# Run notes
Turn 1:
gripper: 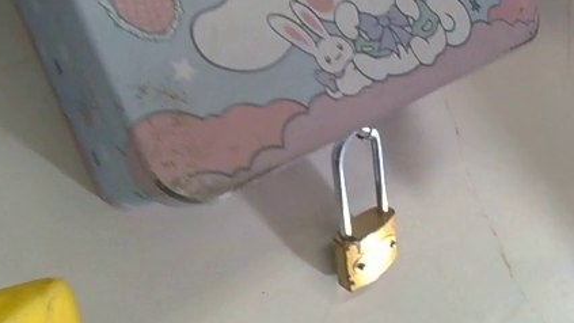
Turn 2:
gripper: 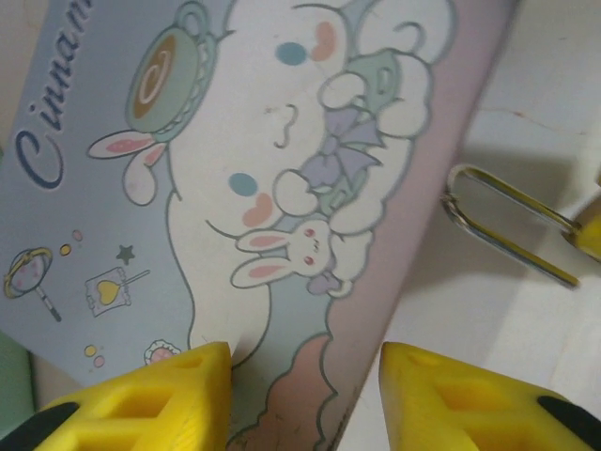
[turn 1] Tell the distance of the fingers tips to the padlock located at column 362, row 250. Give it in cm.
12.5
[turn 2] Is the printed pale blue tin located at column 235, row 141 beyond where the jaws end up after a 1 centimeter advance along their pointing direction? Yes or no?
Yes.
